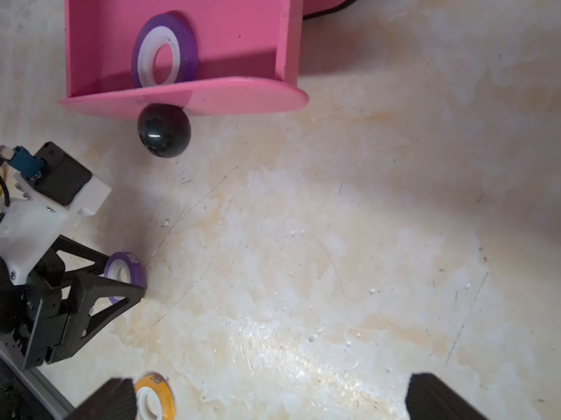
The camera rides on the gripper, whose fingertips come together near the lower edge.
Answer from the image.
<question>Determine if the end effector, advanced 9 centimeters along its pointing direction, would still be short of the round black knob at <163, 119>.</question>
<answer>yes</answer>
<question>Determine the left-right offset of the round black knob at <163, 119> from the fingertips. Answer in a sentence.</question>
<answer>The side offset from the fingertips to the round black knob at <163, 119> works out to 6 centimeters to the left.</answer>
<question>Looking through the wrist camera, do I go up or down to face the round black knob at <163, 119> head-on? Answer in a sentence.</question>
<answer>In the wrist camera image, pointing straight at the round black knob at <163, 119> requires the gripper to move up.</answer>
